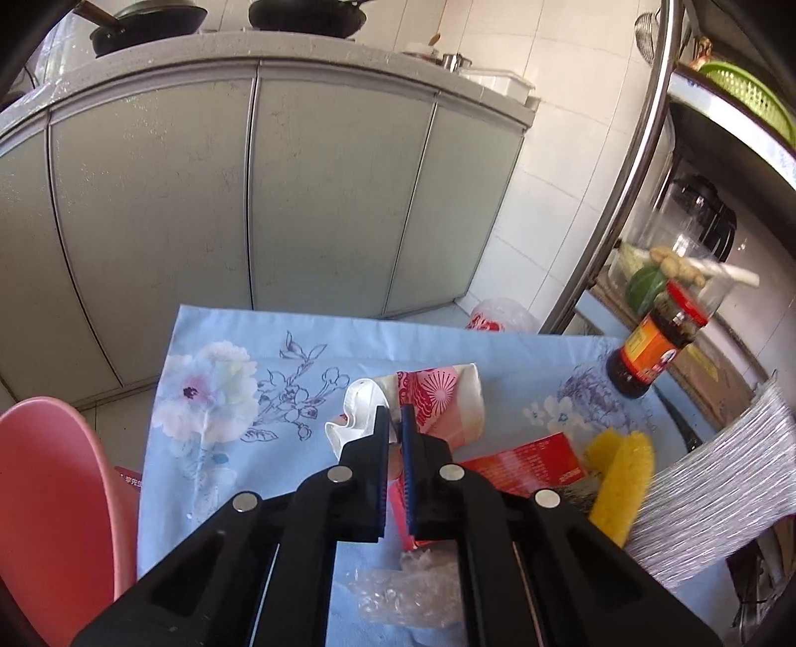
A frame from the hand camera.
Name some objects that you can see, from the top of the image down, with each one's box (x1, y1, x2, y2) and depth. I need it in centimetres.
clear plastic bag: [466, 297, 540, 334]; 92.7 cm
red box: [388, 433, 586, 550]; 17.8 cm

